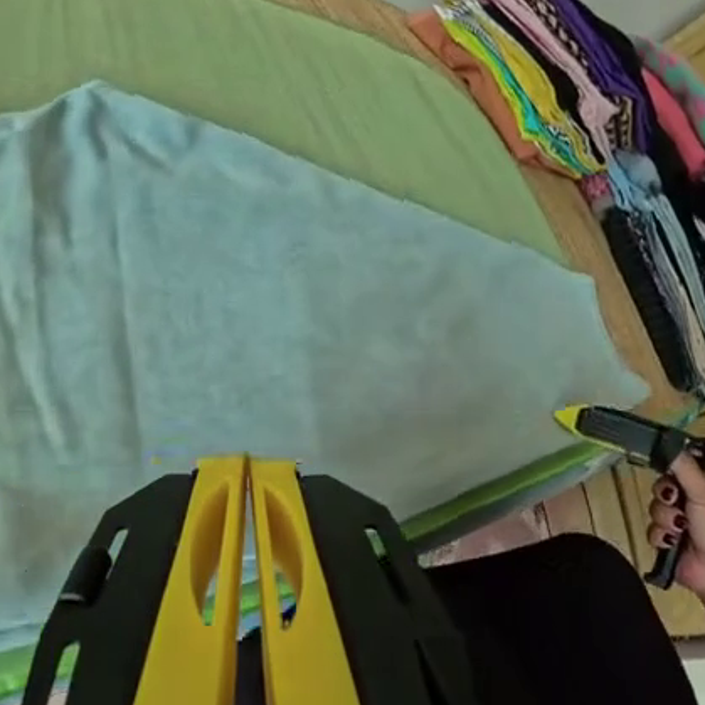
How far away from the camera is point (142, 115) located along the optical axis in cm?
43.0

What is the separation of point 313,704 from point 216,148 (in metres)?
0.522

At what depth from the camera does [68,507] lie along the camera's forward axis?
0.815ft

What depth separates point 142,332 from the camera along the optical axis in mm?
343

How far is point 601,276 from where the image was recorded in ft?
4.146

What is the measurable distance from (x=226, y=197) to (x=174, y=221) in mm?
70

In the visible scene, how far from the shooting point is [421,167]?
0.813m

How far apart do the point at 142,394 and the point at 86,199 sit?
7.34 inches

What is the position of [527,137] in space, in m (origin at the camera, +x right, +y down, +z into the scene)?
(0.475, -0.584, 1.211)

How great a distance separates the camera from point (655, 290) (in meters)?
1.381

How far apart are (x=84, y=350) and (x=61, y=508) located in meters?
0.119

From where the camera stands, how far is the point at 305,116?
0.678 meters

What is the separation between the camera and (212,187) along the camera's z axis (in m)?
0.456

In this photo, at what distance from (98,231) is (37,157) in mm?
93

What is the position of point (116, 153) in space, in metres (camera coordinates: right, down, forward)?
(-0.205, -0.197, 0.398)

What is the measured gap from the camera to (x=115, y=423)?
296 millimetres

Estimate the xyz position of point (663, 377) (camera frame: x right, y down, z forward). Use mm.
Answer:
(924, 19, 1283)
